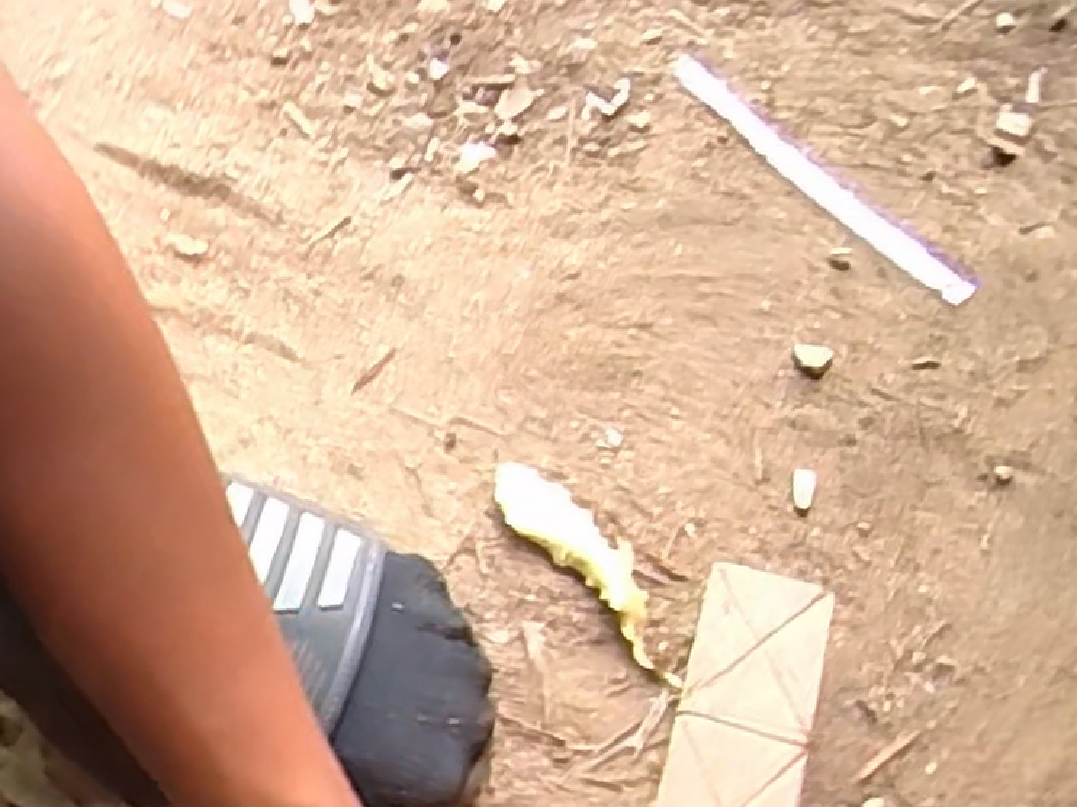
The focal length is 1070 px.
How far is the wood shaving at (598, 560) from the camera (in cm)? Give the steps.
Endpoints: (493, 479), (681, 680)
True span ≈ 12.2 cm
Span in the image = √((681 − 493)² + (680 − 479)²) = 275 px
Distance = focal length × true span ÷ span in the image = 1070 × 12.2 ÷ 275 = 47.5 cm
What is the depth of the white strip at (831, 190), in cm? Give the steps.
Endpoints: (672, 64), (965, 301)
True span ≈ 21.4 cm
Span in the image = √((965 − 672)² + (301 − 64)²) = 377 px
Distance = focal length × true span ÷ span in the image = 1070 × 21.4 ÷ 377 = 60.7 cm
